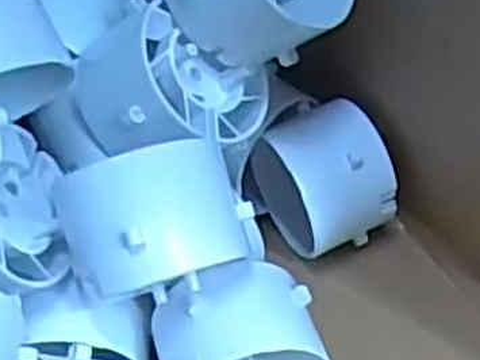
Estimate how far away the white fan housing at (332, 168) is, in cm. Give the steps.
Endpoints: (296, 114), (361, 246)
Physical size: about 5.4 cm
Size in pixels = sqrt((361 - 296)^2 + (246 - 114)^2) = 147 px
Focal length: about 870 px
Distance = focal length * physical size / size in pixels = 870 * 5.4 / 147 = 32.0 cm
